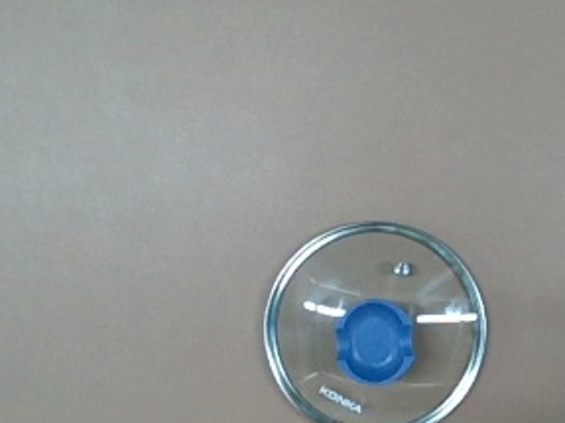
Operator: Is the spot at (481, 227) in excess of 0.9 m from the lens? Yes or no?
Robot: No.
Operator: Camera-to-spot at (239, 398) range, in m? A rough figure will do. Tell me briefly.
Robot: About 0.60 m.
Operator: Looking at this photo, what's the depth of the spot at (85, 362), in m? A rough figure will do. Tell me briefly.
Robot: 0.62 m from the camera.
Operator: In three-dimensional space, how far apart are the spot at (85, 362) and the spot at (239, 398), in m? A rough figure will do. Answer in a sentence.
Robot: It's about 0.13 m.
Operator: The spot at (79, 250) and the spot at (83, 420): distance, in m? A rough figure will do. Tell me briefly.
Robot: Estimated: 0.14 m.
